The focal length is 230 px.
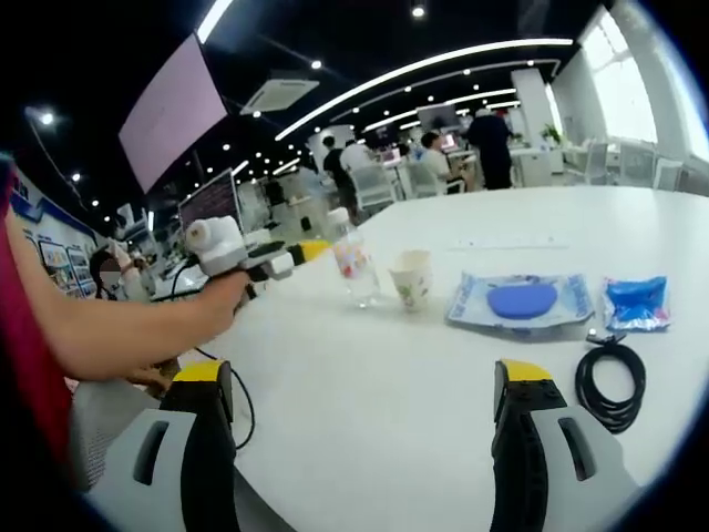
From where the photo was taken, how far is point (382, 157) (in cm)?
337.9

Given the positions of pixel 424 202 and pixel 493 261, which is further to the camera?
pixel 424 202

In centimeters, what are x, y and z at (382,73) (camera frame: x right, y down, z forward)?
(41.0, -330.0, 315.9)

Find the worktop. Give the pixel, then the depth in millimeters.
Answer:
[443,388], 217 millimeters

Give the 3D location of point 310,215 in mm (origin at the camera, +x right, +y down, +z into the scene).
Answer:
(-941, -880, 4427)

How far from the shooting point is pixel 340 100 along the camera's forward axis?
3855mm

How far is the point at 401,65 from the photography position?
2.911 m

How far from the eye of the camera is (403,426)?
19.1cm

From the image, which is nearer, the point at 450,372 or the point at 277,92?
the point at 450,372

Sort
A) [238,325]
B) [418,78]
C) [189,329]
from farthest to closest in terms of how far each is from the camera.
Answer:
[418,78] > [238,325] > [189,329]

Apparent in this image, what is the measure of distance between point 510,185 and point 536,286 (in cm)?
258.8

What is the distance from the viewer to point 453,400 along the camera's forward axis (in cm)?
19.8

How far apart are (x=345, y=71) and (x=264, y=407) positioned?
4.337 meters

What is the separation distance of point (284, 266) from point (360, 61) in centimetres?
402.8

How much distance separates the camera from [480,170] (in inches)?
93.53

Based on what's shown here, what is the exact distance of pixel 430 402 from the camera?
0.678ft

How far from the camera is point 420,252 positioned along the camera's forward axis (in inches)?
14.32

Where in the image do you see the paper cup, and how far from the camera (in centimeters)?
[412, 279], 33.2 centimeters

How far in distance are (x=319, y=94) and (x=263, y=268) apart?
460.6 centimetres
